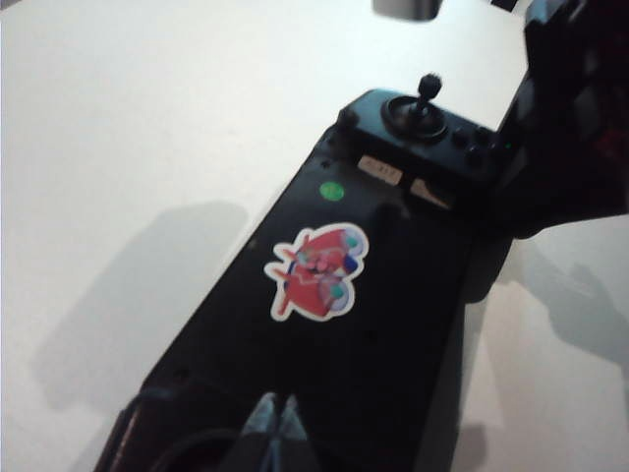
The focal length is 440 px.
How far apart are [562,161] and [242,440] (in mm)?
132

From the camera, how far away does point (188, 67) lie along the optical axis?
0.249 meters

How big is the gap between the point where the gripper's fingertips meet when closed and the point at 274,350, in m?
0.043

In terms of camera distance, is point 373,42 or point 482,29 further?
point 482,29

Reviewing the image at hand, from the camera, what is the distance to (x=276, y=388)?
0.130 metres

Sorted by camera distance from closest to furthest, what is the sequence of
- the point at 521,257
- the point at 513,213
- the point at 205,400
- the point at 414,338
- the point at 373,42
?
the point at 205,400 → the point at 414,338 → the point at 513,213 → the point at 521,257 → the point at 373,42

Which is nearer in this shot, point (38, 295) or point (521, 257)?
point (38, 295)

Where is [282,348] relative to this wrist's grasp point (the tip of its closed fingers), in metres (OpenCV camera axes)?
(-0.003, -0.003, 0.043)

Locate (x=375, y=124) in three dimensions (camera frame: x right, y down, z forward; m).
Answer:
(0.024, -0.051, 0.201)

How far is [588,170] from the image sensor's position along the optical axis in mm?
146

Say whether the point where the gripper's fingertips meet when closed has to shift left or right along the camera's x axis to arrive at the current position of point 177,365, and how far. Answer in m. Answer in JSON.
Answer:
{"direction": "left", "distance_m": 0.033}

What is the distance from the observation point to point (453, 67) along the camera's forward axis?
31.8 centimetres

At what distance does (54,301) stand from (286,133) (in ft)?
0.441

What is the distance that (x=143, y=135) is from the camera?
213mm

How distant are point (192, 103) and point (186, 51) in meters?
0.044

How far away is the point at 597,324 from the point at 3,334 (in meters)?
0.244

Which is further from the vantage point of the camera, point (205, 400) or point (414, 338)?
point (414, 338)

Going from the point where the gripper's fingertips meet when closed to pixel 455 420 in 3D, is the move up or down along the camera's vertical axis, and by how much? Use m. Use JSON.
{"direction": "down", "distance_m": 0.031}

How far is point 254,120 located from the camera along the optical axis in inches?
9.35

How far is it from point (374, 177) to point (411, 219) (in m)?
0.026

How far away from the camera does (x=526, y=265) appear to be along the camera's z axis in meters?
0.223

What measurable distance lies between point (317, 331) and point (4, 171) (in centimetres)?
14.7

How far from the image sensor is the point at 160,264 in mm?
177

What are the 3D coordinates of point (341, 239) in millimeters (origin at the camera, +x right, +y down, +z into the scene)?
(7, 1, 170)

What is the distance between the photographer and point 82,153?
7.81 inches

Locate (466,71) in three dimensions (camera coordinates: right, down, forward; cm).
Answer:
(10.2, -11.8, 31.8)

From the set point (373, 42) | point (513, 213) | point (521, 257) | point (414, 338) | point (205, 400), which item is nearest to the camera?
point (205, 400)
